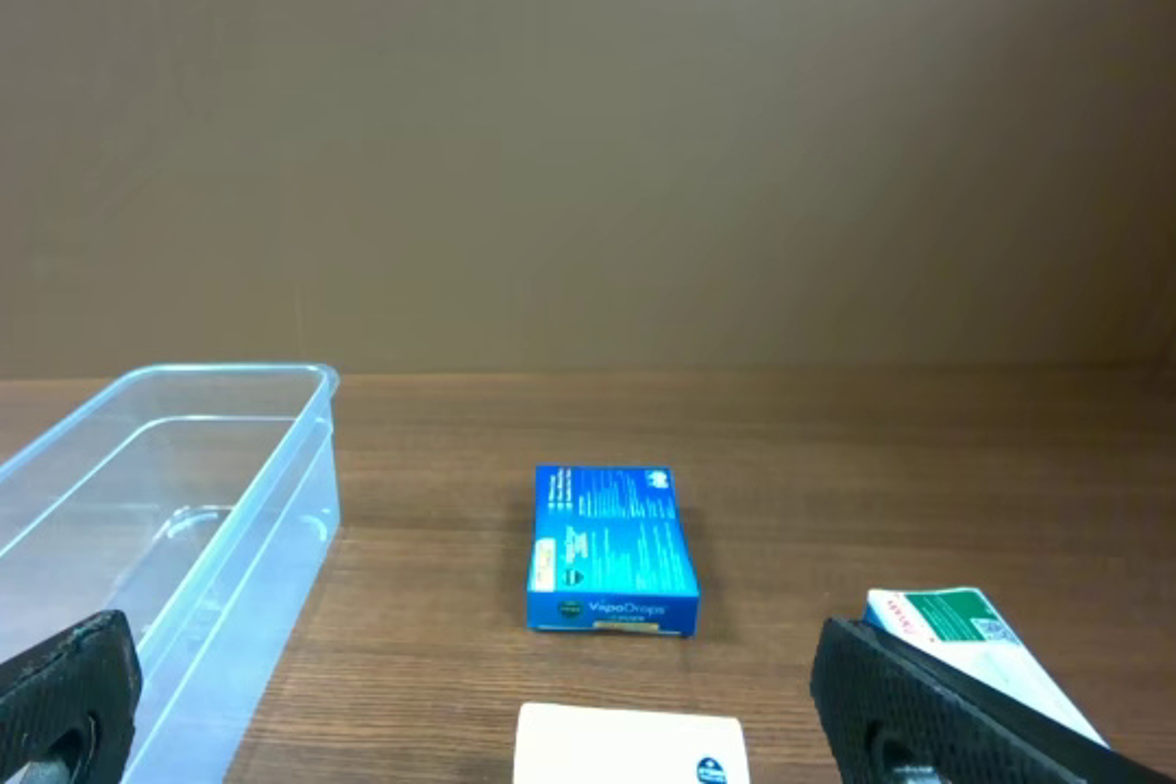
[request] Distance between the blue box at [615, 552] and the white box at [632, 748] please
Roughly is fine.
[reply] 13 centimeters
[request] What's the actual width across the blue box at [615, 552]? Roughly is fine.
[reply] 8 centimeters
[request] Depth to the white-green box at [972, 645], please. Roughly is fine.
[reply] 30 centimeters
